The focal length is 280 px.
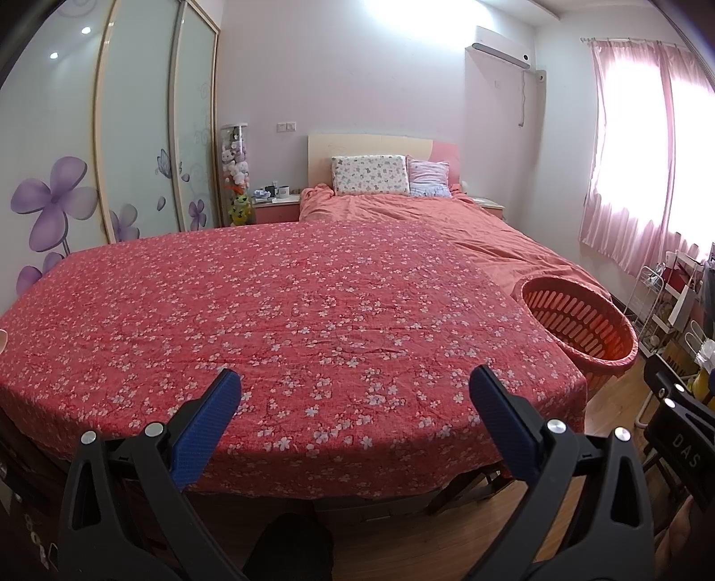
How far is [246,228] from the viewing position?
0.643 meters

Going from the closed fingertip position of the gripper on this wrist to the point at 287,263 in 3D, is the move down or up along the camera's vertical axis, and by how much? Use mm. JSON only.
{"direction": "up", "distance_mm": 84}

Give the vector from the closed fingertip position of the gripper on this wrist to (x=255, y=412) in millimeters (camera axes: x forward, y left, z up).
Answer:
(77, 85, -68)

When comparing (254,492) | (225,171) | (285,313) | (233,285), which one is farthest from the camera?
(225,171)

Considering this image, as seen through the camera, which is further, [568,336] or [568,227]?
[568,227]

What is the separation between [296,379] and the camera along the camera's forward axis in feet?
0.802

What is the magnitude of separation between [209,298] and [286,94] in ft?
8.078

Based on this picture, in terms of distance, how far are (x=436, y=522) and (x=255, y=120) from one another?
2962 millimetres

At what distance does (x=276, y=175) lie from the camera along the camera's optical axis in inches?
92.71

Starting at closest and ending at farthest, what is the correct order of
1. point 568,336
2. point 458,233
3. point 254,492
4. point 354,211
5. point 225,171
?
point 254,492 < point 568,336 < point 458,233 < point 354,211 < point 225,171

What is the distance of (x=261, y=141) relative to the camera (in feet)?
7.100

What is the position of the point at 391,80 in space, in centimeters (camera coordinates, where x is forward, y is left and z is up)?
(204.6, -33.4, 201.0)

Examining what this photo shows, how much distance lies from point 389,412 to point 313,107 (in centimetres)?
262.4

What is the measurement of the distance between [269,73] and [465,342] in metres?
2.721

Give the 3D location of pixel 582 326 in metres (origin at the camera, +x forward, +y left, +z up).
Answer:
(0.455, -0.501, -0.076)

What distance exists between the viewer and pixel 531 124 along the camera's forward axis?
2349 millimetres

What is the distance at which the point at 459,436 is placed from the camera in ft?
0.673

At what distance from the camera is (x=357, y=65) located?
1.925 metres

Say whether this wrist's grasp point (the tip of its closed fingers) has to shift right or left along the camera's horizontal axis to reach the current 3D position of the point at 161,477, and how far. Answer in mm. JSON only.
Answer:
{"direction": "left", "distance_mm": 50}

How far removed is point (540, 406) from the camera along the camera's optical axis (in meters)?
0.214

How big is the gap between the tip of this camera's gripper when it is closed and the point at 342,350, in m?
0.156

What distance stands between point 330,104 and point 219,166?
3.835 ft

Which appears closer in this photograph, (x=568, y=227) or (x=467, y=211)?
(x=467, y=211)

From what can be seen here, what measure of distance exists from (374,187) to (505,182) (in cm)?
172.4

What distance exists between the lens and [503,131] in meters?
2.407

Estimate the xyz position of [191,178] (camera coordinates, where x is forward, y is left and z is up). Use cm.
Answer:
(168.9, 124.6, 85.7)

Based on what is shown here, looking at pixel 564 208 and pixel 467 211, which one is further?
pixel 564 208
